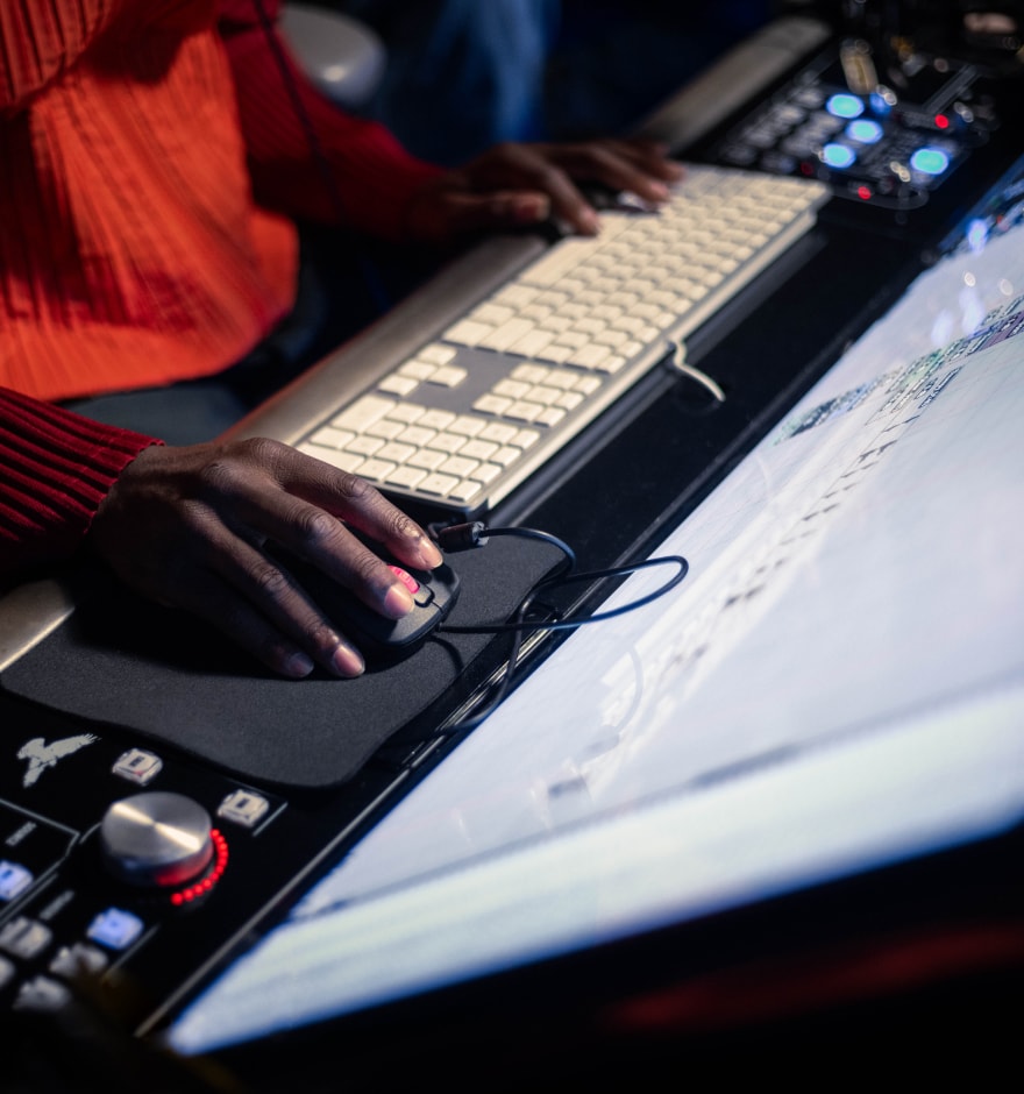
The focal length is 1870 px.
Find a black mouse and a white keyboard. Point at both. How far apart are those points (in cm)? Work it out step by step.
Black mouse: at (369, 620), depth: about 96.0 cm
White keyboard: at (563, 343), depth: about 117.7 cm
Difference in the image plane: about 19.6 cm
Depth difference = 117.7 - 96.0 = 21.7 cm
Straight-line distance = sqrt(difference in the image plane^2 + depth difference^2) = sqrt(19.6^2 + 21.7^2) = 29.2 cm
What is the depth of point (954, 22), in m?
1.554
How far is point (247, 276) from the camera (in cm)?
142.6
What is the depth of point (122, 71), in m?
1.308
